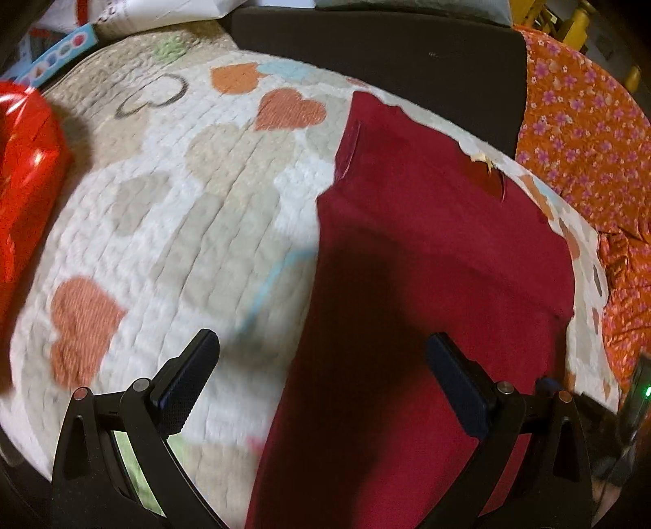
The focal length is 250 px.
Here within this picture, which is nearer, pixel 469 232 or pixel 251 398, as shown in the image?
pixel 251 398

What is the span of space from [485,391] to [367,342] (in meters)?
0.117

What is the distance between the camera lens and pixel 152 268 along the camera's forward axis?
0.165 metres

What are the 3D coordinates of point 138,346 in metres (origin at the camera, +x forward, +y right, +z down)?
(0.139, -0.131, 0.057)

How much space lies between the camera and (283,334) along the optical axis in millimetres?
174

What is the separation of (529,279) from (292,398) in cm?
31.3

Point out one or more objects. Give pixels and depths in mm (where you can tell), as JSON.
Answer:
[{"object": "heart-patterned quilt", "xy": [183, 228], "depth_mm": 185}, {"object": "dark red shirt", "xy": [427, 252], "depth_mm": 220}, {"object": "shiny red bag", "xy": [25, 171]}]

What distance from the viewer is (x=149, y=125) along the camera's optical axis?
0.213m

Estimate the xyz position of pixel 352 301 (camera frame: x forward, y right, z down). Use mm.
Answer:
(189, 23, 26)

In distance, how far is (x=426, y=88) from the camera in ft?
1.156

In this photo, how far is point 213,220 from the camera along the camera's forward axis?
0.638 ft

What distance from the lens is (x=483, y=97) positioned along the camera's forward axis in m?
0.317

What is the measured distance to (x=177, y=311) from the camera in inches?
6.23

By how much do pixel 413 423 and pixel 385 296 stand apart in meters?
0.106

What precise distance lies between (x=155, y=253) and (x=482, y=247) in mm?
323

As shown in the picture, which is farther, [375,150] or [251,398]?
[375,150]

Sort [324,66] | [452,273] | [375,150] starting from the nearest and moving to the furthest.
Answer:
[452,273], [375,150], [324,66]

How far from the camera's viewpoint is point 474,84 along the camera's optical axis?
1.005ft
